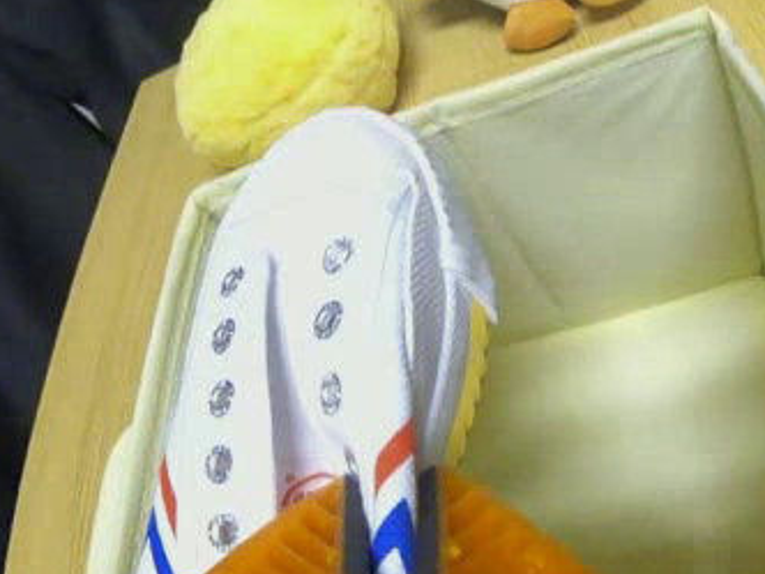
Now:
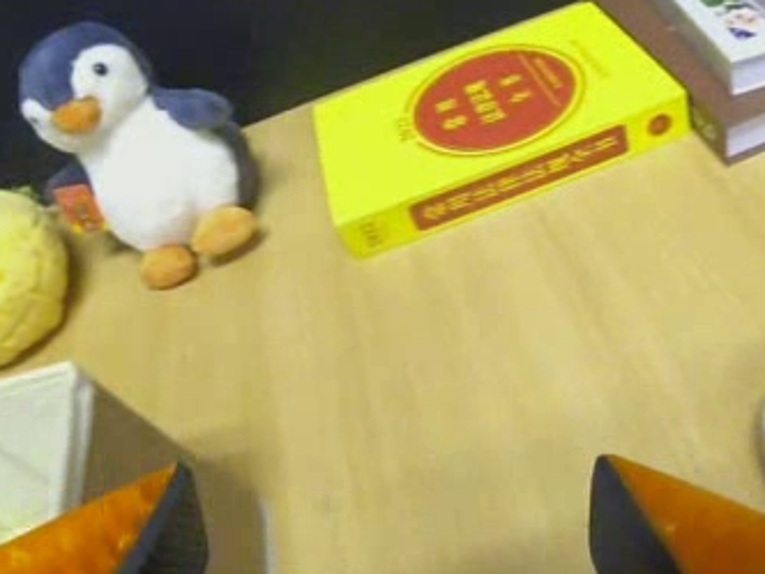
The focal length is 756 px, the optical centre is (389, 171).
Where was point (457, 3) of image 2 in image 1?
out of view
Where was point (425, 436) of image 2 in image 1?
out of view
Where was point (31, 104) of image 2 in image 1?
out of view
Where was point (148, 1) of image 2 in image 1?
out of view
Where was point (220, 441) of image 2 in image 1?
hidden
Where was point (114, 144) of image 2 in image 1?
out of view
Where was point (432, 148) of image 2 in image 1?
out of view
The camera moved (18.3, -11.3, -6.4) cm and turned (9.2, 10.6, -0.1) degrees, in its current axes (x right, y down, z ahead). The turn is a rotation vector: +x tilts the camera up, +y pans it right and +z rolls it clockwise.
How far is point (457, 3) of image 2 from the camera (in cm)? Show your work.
In image 1: out of view, so can't triangulate
Depth ≈ 76.7 cm
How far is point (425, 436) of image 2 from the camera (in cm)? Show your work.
In image 1: out of view, so can't triangulate
Depth ≈ 38.1 cm
